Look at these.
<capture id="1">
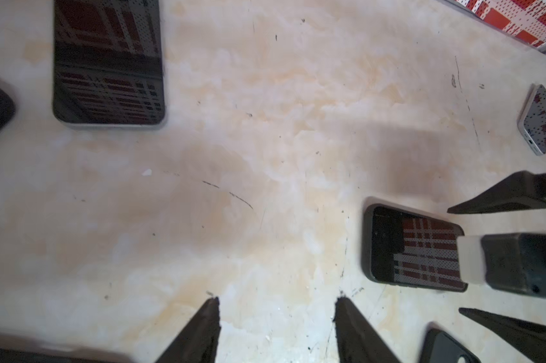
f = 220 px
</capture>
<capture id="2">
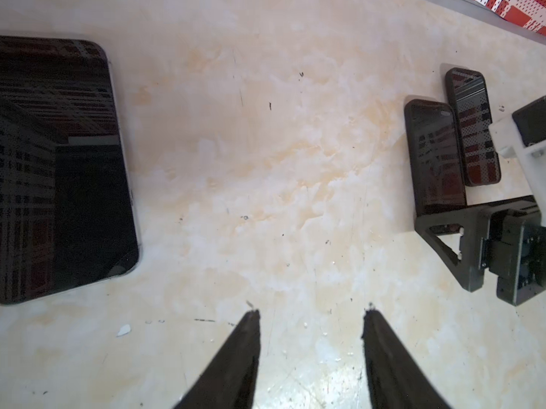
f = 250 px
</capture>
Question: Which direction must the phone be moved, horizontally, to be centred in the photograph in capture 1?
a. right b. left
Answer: a

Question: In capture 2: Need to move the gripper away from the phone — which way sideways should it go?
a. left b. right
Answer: a

